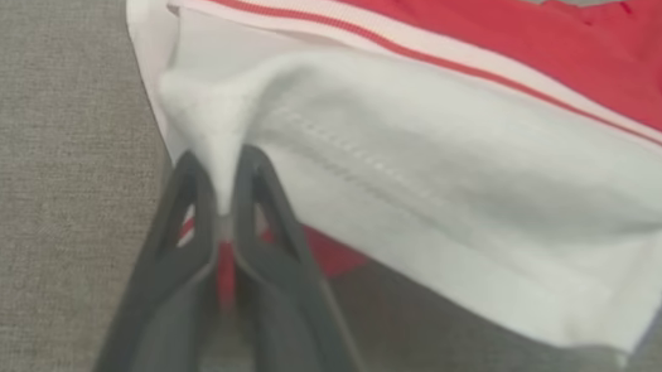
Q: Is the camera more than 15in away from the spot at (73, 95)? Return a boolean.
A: False
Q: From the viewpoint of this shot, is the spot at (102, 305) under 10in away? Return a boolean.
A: True
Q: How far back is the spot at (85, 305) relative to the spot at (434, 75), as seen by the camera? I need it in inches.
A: 1.4in.
